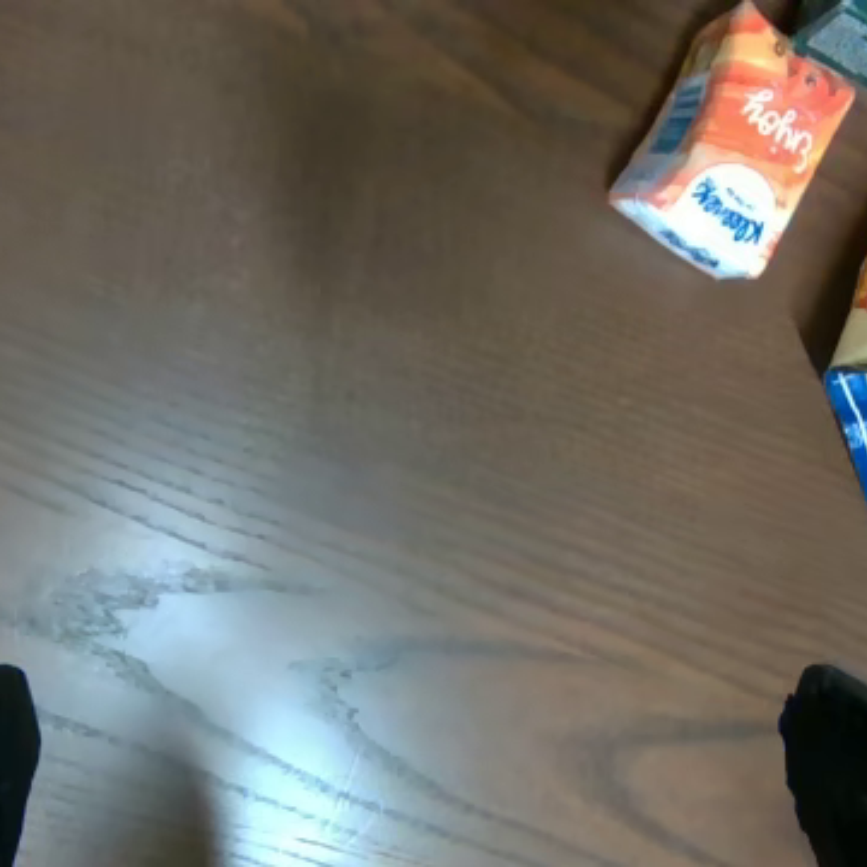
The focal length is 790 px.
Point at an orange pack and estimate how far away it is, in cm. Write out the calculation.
Location: (711, 184)
Endpoints: (668, 103), (807, 181)
Size in the image = sqrt((807 - 668)**2 + (181 - 103)**2) = 159 px
True size ~ 5.2 cm
Depth = focal length * true size / size in the image = 790 * 5.2 / 159 = 25.8 cm
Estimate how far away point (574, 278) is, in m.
0.280
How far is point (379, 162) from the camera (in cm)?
26.4
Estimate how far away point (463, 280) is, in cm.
27.5
